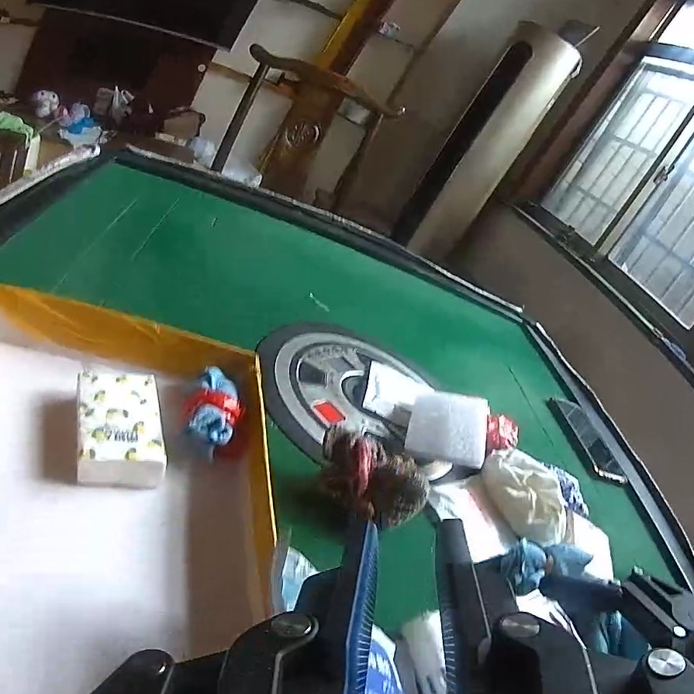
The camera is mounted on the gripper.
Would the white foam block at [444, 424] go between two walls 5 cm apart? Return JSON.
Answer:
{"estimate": false}
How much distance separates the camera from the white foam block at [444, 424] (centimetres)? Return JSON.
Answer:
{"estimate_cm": 41.8}
